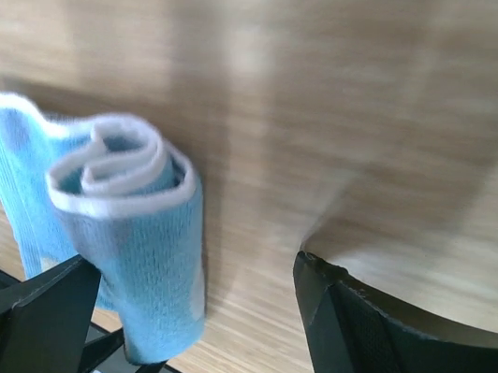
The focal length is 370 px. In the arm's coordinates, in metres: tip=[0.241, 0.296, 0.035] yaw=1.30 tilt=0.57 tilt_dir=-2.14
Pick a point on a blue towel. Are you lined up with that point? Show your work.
Blue towel: at (95, 187)
Going straight down, the gripper lands at: (194, 256)
Error right in the image ≈ -0.024 m
Error up in the image ≈ 0.039 m
Image right, in the arm's axes = (cos(yaw), sin(yaw)) = (cos(1.30), sin(1.30)) = (0.267, 0.964)
Image up, in the arm's axes = (-sin(yaw), cos(yaw)) = (-0.964, 0.267)
Move = error right · image right + error up · image up = -0.024 · (0.267, 0.964) + 0.039 · (-0.964, 0.267) = (-0.044, -0.013) m
Target = tip + move = (0.241, 0.296) + (-0.044, -0.013) = (0.197, 0.283) m
Distance to move = √((-0.044)² + (-0.013)²) = 0.046 m
Lined up (within 0.02 m)? 0.046 ≥ 0.02, so no
